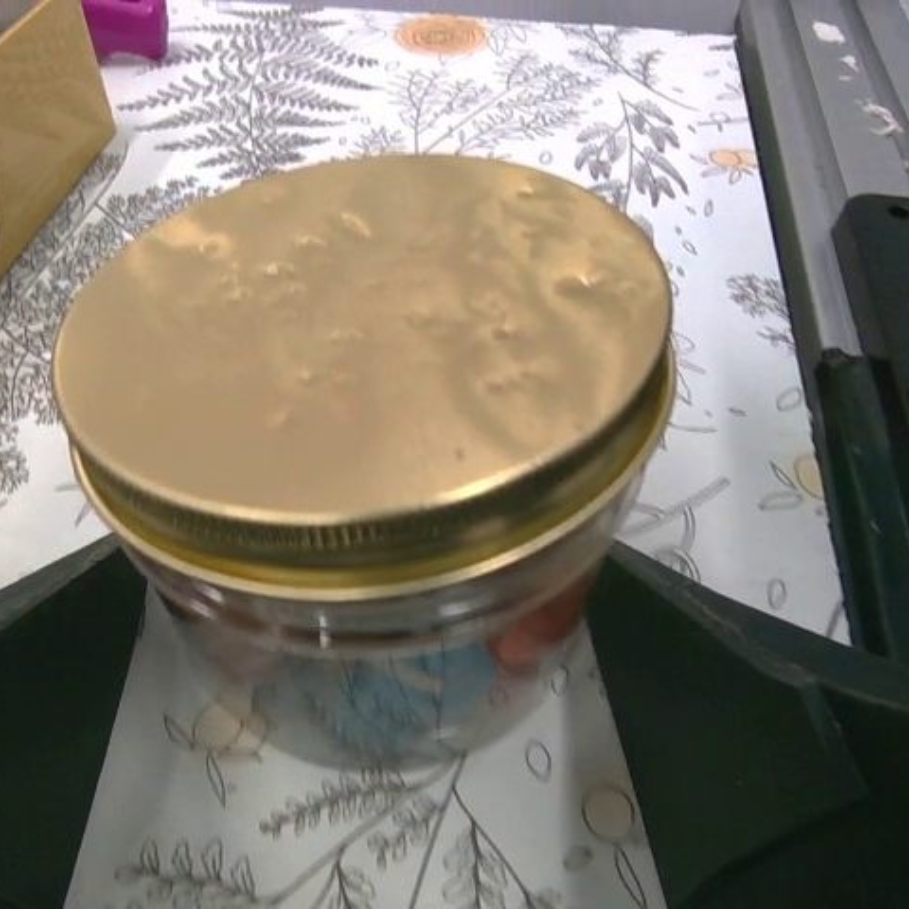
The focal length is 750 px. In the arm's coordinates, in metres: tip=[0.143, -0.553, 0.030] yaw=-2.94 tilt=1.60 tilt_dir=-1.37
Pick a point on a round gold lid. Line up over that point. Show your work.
Round gold lid: pixel (366, 351)
Going straight down, the gripper lands at: (362, 551)
Error right in the picture ≈ 0.001 m
Error up in the picture ≈ -0.018 m, after correcting for the viewing angle (in raw pixels, the point is above the landing spot)
Picture right, in the arm's axes = (cos(yaw), sin(yaw)) = (cos(-2.94), sin(-2.94)) = (-0.980, -0.200)
Picture up, in the arm's axes = (-sin(yaw), cos(yaw)) = (0.200, -0.980)
Move = error right × picture right + error up × picture up = 0.001 × (-0.980, -0.200) + (-0.018) × (0.200, -0.980) = (-0.005, 0.017) m
Target = tip + move = (0.143, -0.553) + (-0.005, 0.017) = (0.138, -0.536) m
Distance to move = √((-0.005)² + 0.017²) = 0.018 m
Lined up before moving (within 0.02 m)? 0.018 < 0.02, so yes
